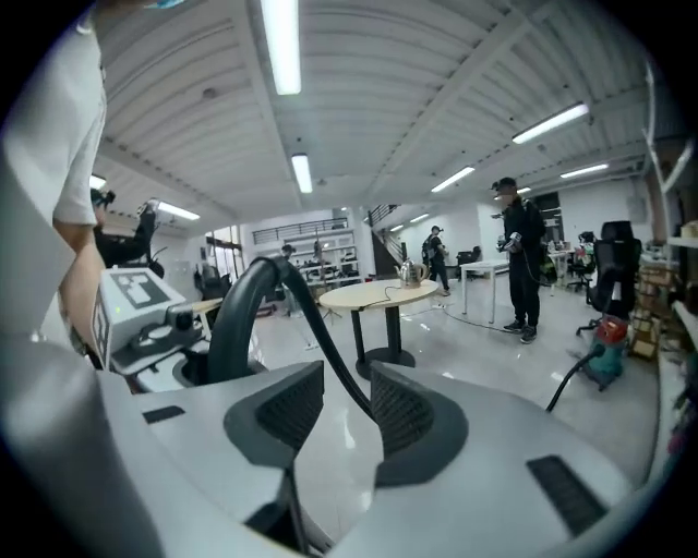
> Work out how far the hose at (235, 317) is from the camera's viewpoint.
0.124m.
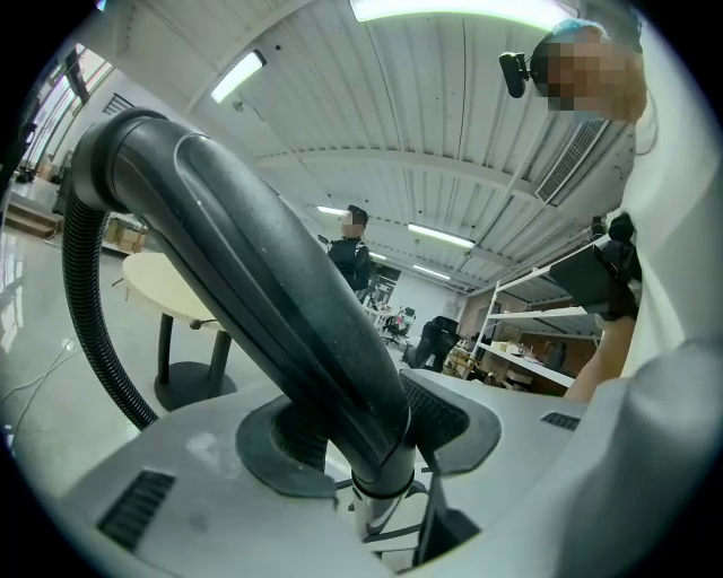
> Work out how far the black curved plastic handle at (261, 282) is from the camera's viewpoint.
0.051m.
